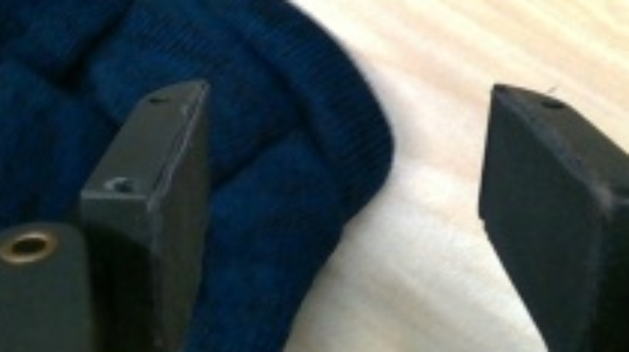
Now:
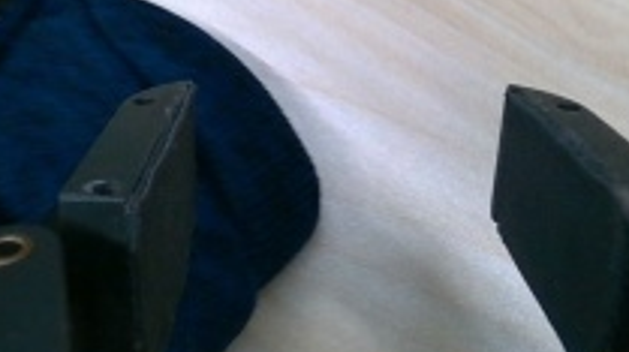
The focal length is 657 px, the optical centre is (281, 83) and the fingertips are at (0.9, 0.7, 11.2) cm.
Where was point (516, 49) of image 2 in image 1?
[555, 33]
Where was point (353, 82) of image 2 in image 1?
[413, 57]
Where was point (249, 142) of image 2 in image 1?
[340, 101]
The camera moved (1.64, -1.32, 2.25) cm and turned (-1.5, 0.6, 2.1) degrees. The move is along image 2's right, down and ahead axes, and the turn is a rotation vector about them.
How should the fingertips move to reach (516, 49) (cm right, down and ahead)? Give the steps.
In image 1: (555, 33)
Lens distortion: small
Corrected for the turn = (555, 33) rotated by (1.5, -0.6, -2.1) degrees = (545, 6)
Parallax in y = 6 - 49 = -43 px
Pixels from centre = 6 - 83 = -77 px
Depth = (focal length · move down - pixels from centre · move ahead) / parallax = (657 · (-1.32) - (-77) · 2.25) / (-43) = (-867.24 - (-173.25)) / (-43) = -693.99 / (-43) = 16.1 cm
Right of the camera = (x - centre x) · depth / focal length = (516 - 281) · 16.1 / 657 = 5.8 cm
Down from the camera = (y - centre y) · depth / focal length = (49 - 83) · 16.1 / 657 = -0.8 cm
Offset = (right, down, depth) - fingertips = (5.8, -0.8, 16.1) - (0.9, 0.7, 11.2) = (4.9, -1.5, 4.9) cm
Between the fingers? no
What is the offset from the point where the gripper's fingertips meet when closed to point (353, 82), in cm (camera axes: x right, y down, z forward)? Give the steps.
In image 1: (413, 57)
Lens distortion: small
Corrected for the turn = (413, 57) rotated by (1.5, -0.6, -2.1) degrees = (405, 35)
Parallax in x = 405 - 353 = 52 px
Pixels from centre = 405 - 281 = 124 px
Depth = (focal length · move right - pixels from centre · move ahead) / parallax = (657 · 1.64 - 124 · 2.25) / 52 = (1077.48 - 279) / 52 = 798.48 / 52 = 15.4 cm
Right of the camera = (x - centre x) · depth / focal length = (353 - 281) · 15.4 / 657 = 1.7 cm
Down from the camera = (y - centre y) · depth / focal length = (82 - 83) · 15.4 / 657 = 0.0 cm
Offset = (right, down, depth) - fingertips = (1.7, 0.0, 15.4) - (0.9, 0.7, 11.2) = (0.8, -0.7, 4.2) cm
Between the fingers? no
